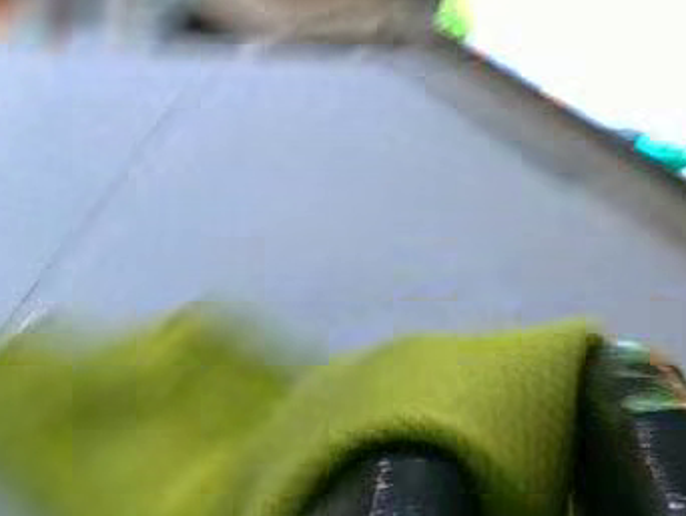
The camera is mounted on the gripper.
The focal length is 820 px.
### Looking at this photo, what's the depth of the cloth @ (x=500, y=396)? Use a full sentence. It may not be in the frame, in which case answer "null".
The cloth @ (x=500, y=396) lies at roughly 7.6 cm from the camera.

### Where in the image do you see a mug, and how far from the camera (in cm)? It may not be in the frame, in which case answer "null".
null

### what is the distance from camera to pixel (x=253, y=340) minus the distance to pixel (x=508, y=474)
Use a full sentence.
The depth gap between pixel (x=508, y=474) and the farther pixel (x=253, y=340) is 24.8 cm.

